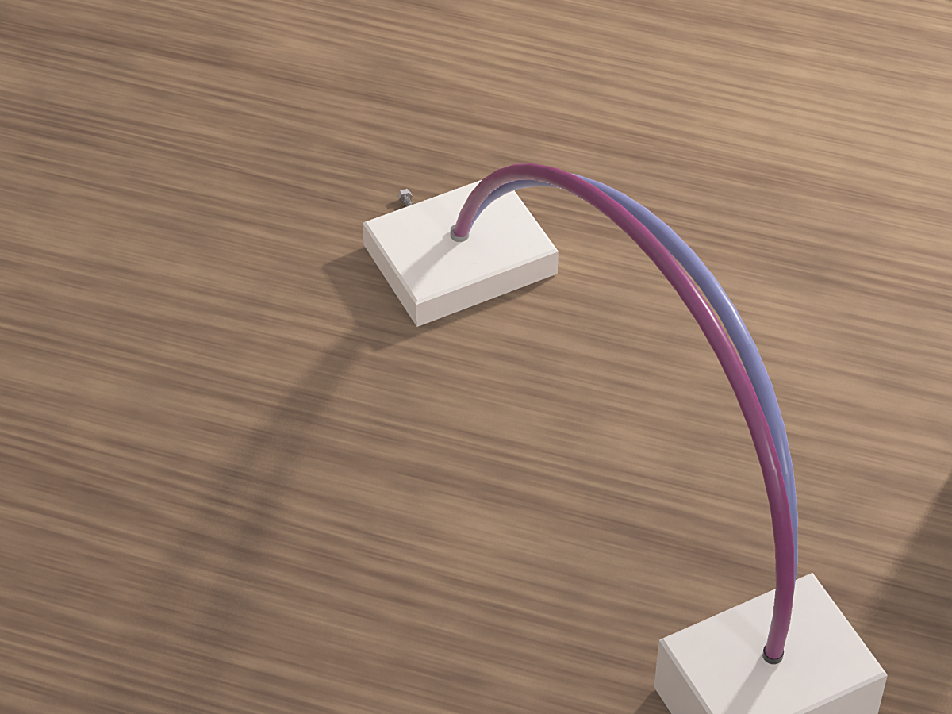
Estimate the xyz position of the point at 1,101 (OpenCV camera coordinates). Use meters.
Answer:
(-0.364, -0.196, 1.693)

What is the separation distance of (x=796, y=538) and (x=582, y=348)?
331mm

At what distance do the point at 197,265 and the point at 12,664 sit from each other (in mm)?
347

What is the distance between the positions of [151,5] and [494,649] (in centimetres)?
66.8

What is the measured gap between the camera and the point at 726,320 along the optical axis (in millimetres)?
1228

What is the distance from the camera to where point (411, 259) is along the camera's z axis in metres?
1.545

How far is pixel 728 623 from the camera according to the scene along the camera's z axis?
1.312 metres

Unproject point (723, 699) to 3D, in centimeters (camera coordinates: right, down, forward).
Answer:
(14.3, 19.8, 127.8)

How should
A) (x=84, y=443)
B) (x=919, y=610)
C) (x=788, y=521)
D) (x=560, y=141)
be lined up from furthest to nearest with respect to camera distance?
(x=560, y=141) → (x=84, y=443) → (x=919, y=610) → (x=788, y=521)

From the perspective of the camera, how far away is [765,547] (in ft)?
4.646

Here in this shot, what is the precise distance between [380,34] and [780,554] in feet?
2.234

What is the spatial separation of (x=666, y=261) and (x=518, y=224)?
0.342 metres

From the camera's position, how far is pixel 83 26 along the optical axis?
1749 mm

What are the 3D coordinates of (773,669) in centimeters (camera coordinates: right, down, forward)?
(17.4, 18.3, 129.1)

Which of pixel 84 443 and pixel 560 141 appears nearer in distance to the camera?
pixel 84 443

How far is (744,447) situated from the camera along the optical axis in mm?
1469

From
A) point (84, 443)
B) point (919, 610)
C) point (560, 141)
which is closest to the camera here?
point (919, 610)

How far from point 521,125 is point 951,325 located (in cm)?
36.0

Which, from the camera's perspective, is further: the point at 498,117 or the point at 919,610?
the point at 498,117

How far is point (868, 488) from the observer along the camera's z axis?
4.746 ft

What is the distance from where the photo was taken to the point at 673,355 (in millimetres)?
1522

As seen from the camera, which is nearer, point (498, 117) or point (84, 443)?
point (84, 443)

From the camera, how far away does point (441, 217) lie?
5.157 feet
